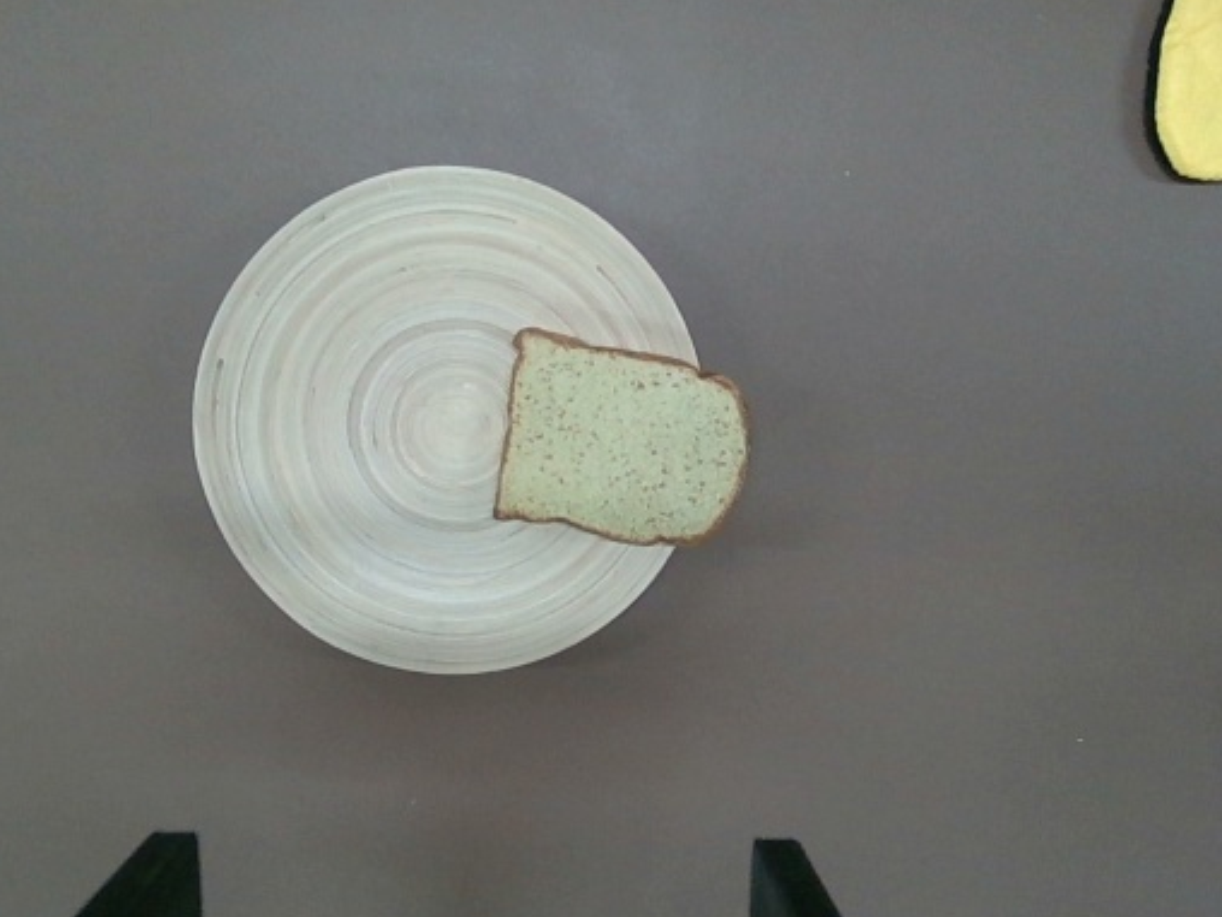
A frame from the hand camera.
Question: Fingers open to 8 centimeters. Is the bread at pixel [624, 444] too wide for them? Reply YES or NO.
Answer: YES

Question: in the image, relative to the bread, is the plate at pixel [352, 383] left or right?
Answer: Left

